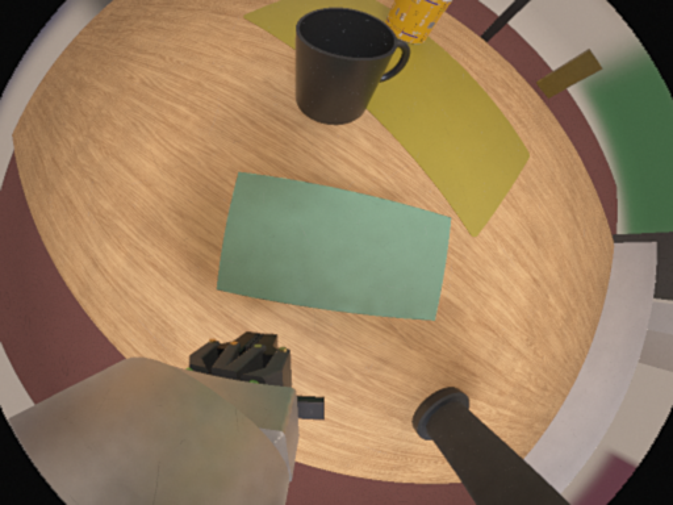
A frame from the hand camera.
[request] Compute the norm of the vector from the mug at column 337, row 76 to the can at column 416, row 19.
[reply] 9.0 inches
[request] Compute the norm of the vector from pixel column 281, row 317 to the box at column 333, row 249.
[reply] 5.0 inches
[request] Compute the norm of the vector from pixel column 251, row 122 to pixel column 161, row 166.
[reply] 4.8 inches
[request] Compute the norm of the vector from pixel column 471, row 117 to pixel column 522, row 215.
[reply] 6.7 inches
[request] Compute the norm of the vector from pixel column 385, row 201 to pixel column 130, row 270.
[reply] 11.4 inches
